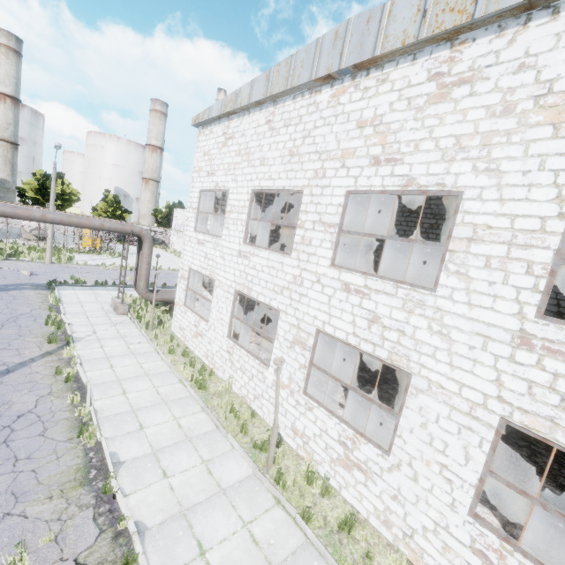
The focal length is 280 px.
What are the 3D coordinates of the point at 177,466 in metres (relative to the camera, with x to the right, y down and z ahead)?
(-2.75, 4.80, 7.37)

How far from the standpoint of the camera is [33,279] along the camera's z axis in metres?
20.4

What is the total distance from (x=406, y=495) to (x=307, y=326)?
4.56 m

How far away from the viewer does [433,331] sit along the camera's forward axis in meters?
5.98

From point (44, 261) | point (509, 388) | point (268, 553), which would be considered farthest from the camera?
point (44, 261)

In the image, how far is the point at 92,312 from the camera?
53.7 ft

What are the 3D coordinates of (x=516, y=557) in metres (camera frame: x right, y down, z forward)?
(4.04, 4.74, 4.87)

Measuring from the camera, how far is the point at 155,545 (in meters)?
5.53

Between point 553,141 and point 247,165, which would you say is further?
point 247,165

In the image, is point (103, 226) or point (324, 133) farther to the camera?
point (103, 226)

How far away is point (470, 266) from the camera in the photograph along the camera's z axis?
5512 mm

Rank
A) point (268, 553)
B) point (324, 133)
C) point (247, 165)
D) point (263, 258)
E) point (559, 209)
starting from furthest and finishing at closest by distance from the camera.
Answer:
point (247, 165) → point (263, 258) → point (324, 133) → point (268, 553) → point (559, 209)

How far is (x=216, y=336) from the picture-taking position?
1244cm

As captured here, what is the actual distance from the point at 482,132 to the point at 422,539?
8403 millimetres

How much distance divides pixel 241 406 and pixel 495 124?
1051 centimetres

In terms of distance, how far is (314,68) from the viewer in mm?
8312

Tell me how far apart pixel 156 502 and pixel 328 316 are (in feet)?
19.5

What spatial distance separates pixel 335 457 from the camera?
765 cm

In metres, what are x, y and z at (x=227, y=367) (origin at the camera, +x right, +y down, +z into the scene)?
(-2.29, 3.54, 11.73)

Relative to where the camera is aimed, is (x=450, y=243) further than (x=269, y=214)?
No

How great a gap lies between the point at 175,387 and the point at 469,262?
10.3 meters

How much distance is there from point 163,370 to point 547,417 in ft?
38.9

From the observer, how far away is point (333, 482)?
769 cm
